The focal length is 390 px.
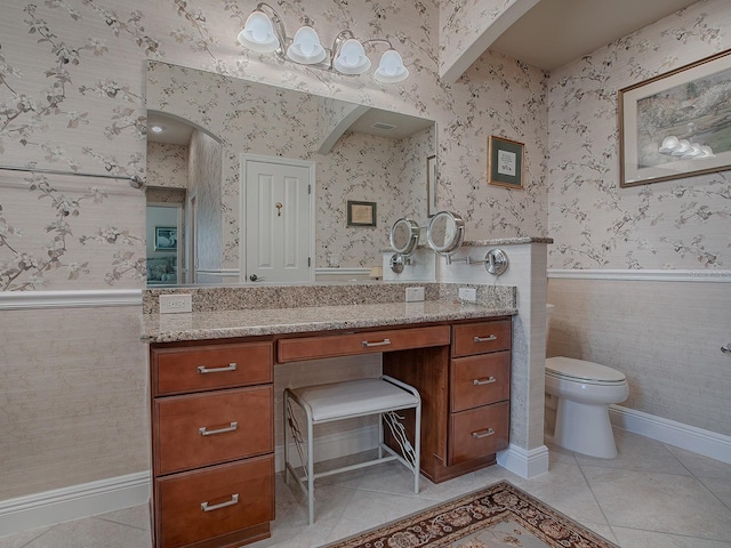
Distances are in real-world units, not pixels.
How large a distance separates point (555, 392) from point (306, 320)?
153 cm

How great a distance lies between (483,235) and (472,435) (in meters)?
1.27

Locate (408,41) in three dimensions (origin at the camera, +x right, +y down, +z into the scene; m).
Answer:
(0.24, -1.32, 2.24)

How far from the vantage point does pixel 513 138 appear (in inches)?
106

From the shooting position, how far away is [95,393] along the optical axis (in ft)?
5.20

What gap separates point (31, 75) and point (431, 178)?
1851 mm

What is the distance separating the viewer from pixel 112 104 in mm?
1581

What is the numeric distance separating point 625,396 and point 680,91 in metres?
1.71

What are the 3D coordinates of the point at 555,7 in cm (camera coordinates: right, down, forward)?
(105, -148, 217)

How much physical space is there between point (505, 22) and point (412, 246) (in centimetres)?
123

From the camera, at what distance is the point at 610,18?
2.28 metres

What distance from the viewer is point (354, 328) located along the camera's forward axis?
1.49 m

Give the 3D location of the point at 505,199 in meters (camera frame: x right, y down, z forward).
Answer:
(0.95, -0.51, 2.68)

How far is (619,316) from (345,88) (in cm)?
216

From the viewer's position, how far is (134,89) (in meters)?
1.62

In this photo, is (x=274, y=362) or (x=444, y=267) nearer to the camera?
(x=274, y=362)

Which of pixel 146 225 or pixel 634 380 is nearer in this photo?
pixel 146 225

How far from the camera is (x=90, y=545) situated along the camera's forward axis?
1.41m

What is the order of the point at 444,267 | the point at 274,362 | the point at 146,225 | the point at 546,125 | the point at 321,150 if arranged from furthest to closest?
the point at 546,125
the point at 444,267
the point at 321,150
the point at 146,225
the point at 274,362

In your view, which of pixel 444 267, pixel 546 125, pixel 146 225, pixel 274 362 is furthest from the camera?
pixel 546 125

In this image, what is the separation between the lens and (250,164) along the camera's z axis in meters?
1.82

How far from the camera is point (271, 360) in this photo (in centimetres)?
136

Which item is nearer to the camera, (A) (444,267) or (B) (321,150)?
(B) (321,150)
